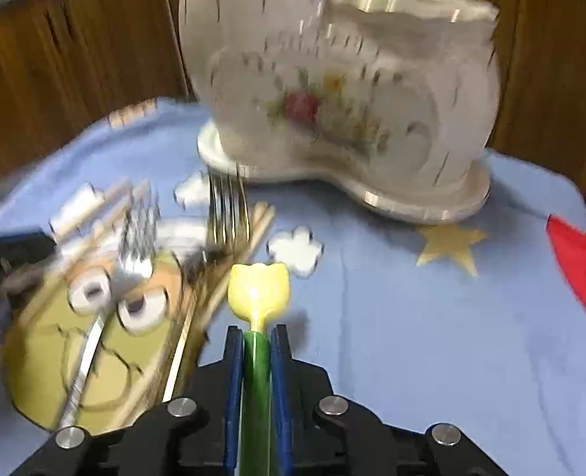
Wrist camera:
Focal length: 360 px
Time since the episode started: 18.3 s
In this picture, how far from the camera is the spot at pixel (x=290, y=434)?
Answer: I'd estimate 2.8 inches.
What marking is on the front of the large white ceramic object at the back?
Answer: A floral design
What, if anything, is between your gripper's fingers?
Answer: A green-handled utensil with a yellow head is between my gripper's fingers.
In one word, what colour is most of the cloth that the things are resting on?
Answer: Blue
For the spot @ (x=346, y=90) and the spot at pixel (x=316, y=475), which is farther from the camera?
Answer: That's the spot @ (x=346, y=90).
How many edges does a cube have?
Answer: 12 edges
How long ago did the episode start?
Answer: 18.3 seconds ago
